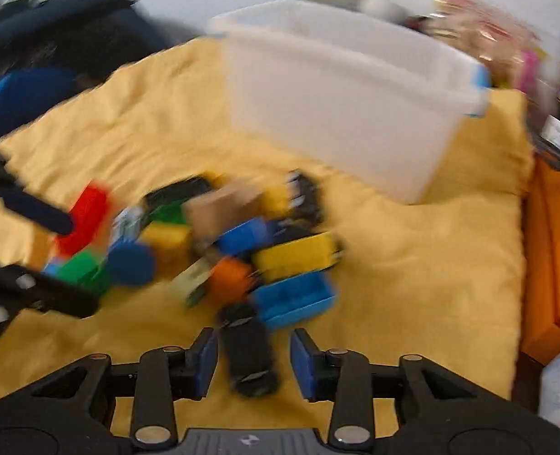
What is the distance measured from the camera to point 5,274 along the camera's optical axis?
0.10 meters

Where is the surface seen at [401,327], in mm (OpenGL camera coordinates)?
(87, -69, -222)

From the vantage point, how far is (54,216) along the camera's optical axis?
169 mm

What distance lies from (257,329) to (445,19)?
2.048ft

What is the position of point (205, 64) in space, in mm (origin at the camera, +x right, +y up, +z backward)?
(-112, 258, -482)

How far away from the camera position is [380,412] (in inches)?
6.95

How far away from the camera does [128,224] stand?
0.796 feet

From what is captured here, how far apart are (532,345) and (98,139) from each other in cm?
49.0

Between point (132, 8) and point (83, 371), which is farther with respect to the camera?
point (132, 8)

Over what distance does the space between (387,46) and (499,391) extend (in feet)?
1.26

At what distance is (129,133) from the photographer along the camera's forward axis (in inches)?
13.61

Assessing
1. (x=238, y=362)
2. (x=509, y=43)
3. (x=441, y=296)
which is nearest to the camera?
(x=238, y=362)

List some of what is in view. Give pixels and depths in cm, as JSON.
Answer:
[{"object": "black toy car", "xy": [248, 356], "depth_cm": 18.6}]

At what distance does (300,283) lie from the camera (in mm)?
216

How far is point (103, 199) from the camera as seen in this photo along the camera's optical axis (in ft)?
0.85

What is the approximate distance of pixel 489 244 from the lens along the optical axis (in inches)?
11.55

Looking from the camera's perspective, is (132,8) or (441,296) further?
(132,8)

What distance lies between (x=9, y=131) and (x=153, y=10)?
662mm
